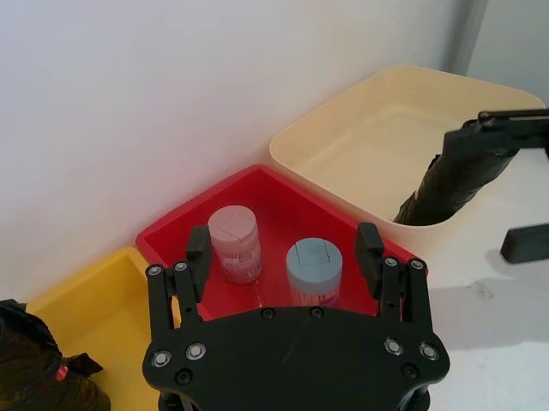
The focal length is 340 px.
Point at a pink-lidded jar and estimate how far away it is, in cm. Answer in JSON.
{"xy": [233, 224], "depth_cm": 33.6}
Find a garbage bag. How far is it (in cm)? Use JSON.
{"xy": [40, 380], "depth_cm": 21.1}
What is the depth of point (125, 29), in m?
0.285
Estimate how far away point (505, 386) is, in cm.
29.0
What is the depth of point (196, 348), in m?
0.108
